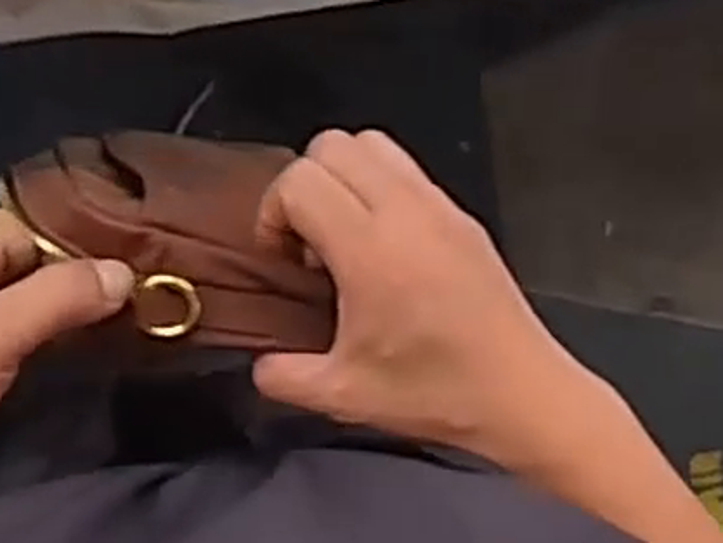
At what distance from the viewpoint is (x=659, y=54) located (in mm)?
880

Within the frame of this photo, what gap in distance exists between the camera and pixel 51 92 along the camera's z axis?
1.184 meters

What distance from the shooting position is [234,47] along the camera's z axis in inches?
53.58

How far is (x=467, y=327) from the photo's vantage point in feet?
1.398

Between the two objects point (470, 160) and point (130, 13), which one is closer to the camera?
point (130, 13)

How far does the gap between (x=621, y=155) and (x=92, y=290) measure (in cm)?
65.7

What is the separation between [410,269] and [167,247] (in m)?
0.087

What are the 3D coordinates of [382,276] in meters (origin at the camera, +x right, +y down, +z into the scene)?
(0.007, 0.002, 0.419)

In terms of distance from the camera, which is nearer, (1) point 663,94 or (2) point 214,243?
(2) point 214,243

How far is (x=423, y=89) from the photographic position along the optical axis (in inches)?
54.03

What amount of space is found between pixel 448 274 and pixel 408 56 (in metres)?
0.963

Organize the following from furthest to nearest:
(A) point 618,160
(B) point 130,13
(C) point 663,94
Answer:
1. (A) point 618,160
2. (C) point 663,94
3. (B) point 130,13

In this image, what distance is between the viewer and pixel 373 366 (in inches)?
17.19

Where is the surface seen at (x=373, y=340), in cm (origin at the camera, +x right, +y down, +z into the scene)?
(0.4, 2.4, 42.8)

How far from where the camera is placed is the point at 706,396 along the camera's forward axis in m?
1.640

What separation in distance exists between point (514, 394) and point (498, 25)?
3.155 feet

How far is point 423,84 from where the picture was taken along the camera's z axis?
1.371 metres

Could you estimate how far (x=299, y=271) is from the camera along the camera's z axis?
0.444 meters

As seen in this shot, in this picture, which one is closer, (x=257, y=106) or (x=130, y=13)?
(x=130, y=13)

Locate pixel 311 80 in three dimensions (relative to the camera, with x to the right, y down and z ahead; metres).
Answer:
(-0.057, -0.213, 1.378)

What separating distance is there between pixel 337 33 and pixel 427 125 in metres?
0.143

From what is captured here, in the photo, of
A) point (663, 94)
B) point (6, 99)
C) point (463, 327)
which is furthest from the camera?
point (6, 99)

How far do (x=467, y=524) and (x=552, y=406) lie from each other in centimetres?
7.1
